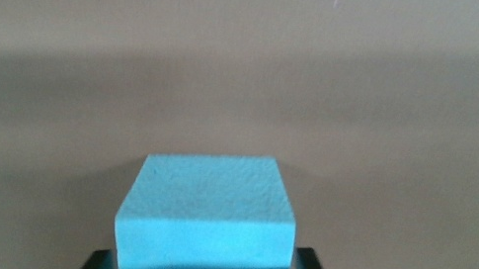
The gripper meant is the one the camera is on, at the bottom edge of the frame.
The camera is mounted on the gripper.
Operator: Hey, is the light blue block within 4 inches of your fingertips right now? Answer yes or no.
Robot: Yes.
